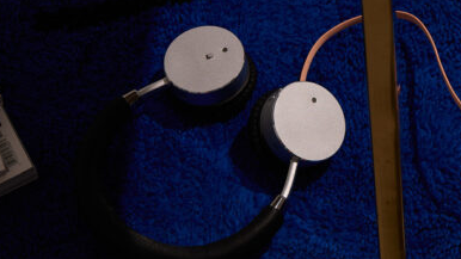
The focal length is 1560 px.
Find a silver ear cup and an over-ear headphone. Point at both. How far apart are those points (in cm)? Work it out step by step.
Silver ear cup: at (206, 66), depth ≈ 108.2 cm
Over-ear headphone: at (213, 86), depth ≈ 107.9 cm
Offset in the image plane ≈ 1.5 cm
Depth offset = 108.2 - 107.9 = 0.3 cm
Distance = √(offset in the image plane² + depth offset²) = √(1.5² + 0.3²) = 1.5 cm
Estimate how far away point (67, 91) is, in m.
1.121
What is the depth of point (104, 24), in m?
1.147
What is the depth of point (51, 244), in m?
1.070
